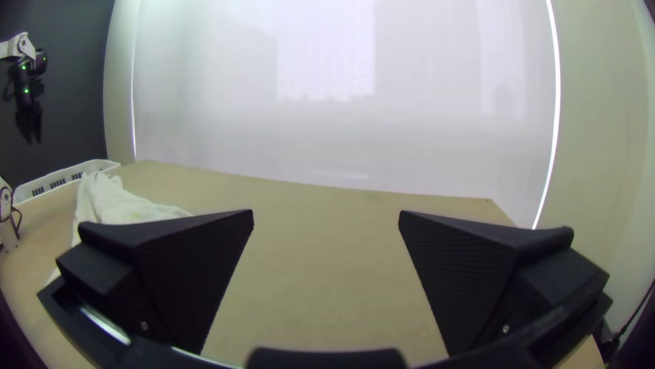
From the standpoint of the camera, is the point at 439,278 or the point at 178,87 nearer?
the point at 439,278

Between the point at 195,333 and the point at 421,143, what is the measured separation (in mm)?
636

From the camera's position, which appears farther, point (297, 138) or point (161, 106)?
point (161, 106)

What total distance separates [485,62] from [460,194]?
0.386 meters

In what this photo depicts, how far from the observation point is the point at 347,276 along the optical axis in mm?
271

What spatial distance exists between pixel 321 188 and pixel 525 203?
2.121 feet

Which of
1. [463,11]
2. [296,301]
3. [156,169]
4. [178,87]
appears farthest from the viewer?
[178,87]

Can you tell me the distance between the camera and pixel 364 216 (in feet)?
1.415

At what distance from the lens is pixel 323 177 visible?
0.697 metres

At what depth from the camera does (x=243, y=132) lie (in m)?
0.743

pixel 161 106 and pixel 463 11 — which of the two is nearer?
pixel 463 11

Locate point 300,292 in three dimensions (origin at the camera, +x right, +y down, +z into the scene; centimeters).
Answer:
(-3.2, 15.8, 23.9)

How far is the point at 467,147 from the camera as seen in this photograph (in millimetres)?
571

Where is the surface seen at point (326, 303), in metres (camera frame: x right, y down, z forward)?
(-0.002, 0.163, 0.224)

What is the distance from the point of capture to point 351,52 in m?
0.607

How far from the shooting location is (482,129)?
1.798ft

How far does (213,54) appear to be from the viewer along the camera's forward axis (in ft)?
2.363

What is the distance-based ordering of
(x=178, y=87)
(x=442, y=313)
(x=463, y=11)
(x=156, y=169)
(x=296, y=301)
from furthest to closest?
(x=178, y=87)
(x=156, y=169)
(x=463, y=11)
(x=296, y=301)
(x=442, y=313)

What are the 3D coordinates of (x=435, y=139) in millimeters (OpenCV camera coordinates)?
(293, -48, 592)

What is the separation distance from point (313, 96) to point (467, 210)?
500mm

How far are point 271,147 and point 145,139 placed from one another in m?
0.764

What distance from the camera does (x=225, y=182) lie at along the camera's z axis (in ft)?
1.903

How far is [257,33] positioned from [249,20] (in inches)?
2.66
